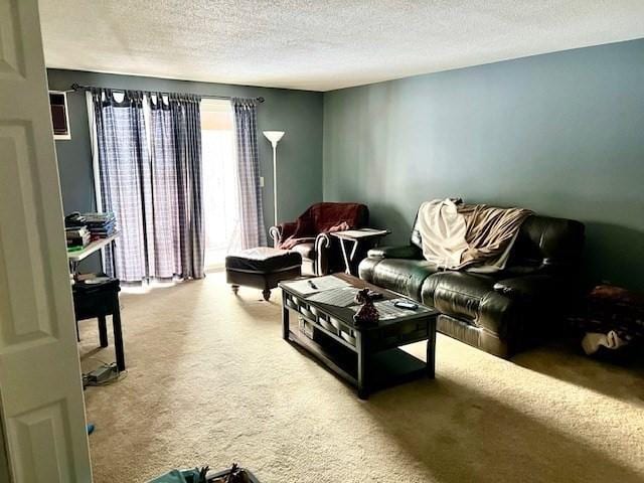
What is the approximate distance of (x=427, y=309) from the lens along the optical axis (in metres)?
3.01

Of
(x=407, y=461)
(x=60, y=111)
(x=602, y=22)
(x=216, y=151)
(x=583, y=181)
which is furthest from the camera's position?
(x=216, y=151)

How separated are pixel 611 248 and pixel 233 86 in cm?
444

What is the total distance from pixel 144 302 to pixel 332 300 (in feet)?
7.96

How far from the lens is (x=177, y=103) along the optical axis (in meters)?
5.21

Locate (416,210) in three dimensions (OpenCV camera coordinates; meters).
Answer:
(1.11, -0.36, 5.34)

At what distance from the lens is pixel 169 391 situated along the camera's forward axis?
9.54 feet

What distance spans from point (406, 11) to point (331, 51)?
1.18 m

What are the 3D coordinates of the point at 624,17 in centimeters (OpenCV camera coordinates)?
(186, -138, 280)

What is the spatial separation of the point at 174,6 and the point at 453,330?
9.85ft

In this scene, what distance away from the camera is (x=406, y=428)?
2486 mm

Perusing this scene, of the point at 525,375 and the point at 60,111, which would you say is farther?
the point at 60,111

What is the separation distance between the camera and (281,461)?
2.23 metres

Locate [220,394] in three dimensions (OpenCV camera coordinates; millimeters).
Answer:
(-638, 969, 2865)

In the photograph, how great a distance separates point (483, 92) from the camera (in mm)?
4473

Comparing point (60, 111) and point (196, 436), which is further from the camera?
point (60, 111)

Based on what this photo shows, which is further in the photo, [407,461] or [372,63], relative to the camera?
[372,63]

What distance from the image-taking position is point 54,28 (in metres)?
3.00

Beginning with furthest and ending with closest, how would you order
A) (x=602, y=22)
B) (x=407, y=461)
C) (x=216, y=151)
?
(x=216, y=151), (x=602, y=22), (x=407, y=461)

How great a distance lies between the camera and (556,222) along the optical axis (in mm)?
3719

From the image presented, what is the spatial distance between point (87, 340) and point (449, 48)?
3.79 metres

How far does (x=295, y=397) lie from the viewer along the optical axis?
2.81m

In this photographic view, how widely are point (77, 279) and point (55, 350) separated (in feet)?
6.57
